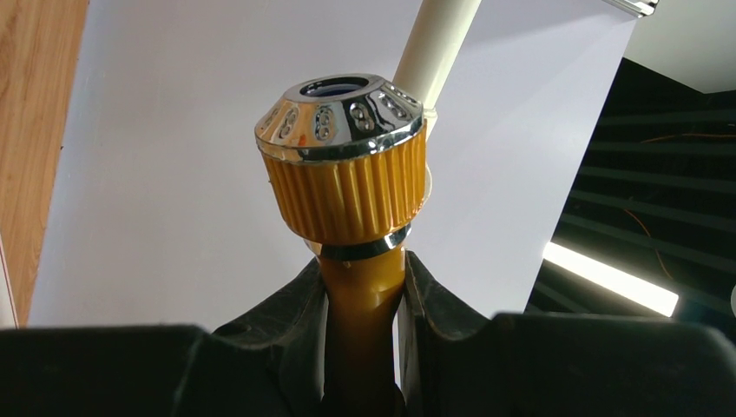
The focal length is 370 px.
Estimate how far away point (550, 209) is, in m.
0.807
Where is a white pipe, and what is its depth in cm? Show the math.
Position in the image: (445, 16)
Edge pixels: (405, 49), (450, 66)
Size in the image = √((450 − 405)² + (66 − 49)²) = 48 px
Physical size ≈ 2.5 cm
Depth = focal length × physical size / size in the image = 370 × 2.5 / 48 = 19.3 cm
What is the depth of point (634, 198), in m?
1.800
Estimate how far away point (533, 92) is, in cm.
74.0
